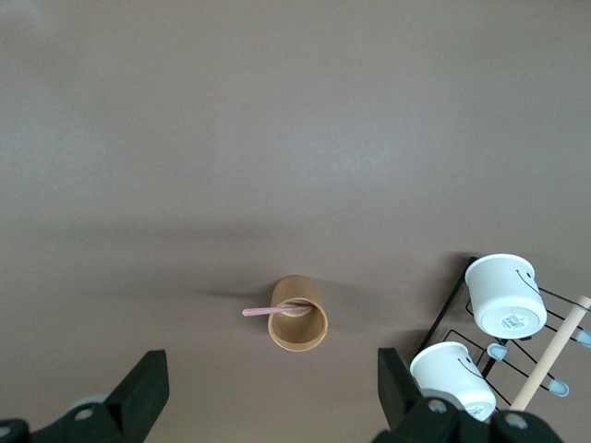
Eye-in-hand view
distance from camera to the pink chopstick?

Roughly 20.7 in.

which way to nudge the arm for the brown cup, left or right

Right.

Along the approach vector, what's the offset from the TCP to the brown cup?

Roughly 14.6 in.

